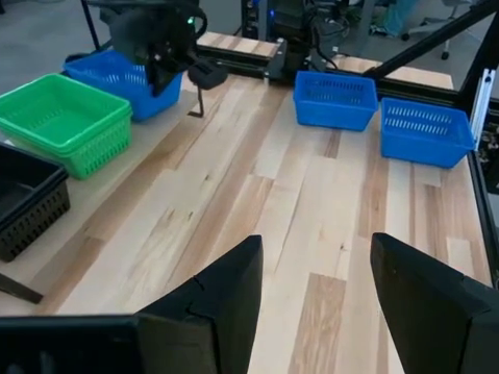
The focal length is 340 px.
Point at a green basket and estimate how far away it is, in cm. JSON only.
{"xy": [60, 119], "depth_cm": 50.7}
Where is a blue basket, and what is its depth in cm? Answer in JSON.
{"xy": [318, 93], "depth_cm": 69.0}
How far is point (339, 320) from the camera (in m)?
0.390
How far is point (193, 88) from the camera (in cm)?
70.9
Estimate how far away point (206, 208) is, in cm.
48.9
